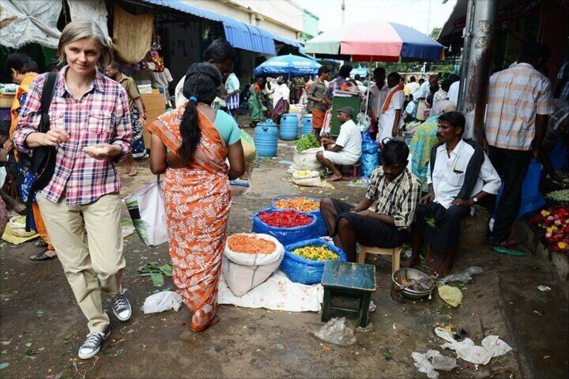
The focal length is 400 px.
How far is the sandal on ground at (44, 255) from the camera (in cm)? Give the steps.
Endpoints: (30, 259), (54, 251)
Physical size ≈ 26.6 cm
Apparent size = √((54 − 30)² + (259 − 251)²) = 25 px
Distance = focal length × physical size ÷ apparent size = 400 × 26.6 ÷ 25 = 425.6 cm
